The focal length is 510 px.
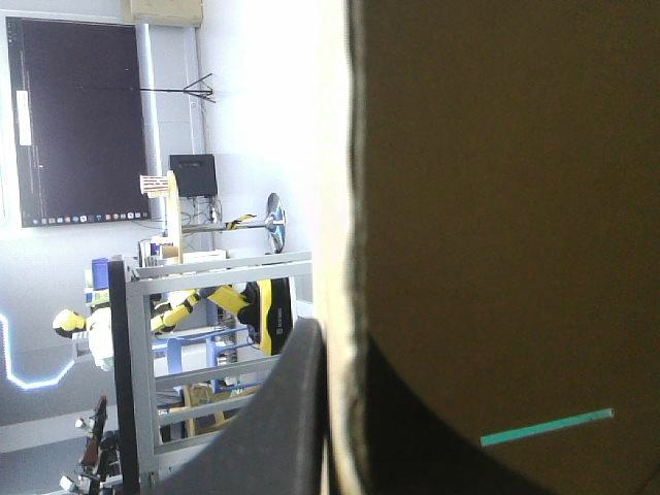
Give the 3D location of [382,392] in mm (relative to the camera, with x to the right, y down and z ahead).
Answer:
(9, 28, 83)

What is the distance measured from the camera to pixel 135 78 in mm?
5875

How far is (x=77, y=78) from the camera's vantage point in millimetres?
5627

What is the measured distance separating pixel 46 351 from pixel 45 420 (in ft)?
2.36

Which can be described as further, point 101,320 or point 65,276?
point 65,276

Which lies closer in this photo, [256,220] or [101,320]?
[101,320]

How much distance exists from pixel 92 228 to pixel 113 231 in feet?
0.72

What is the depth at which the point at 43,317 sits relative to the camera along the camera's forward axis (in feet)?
17.82

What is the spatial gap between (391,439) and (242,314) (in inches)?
229.46

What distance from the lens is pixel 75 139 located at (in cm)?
558.6

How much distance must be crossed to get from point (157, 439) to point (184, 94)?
5.02 meters

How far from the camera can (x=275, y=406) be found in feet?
0.26

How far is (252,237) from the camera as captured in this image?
5.98 metres

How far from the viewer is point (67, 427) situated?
5.44 m

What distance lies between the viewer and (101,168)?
5.70m

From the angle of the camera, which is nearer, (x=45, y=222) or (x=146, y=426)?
(x=146, y=426)

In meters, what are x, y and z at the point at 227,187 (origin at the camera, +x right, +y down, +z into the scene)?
(-1.205, -0.427, 6.212)
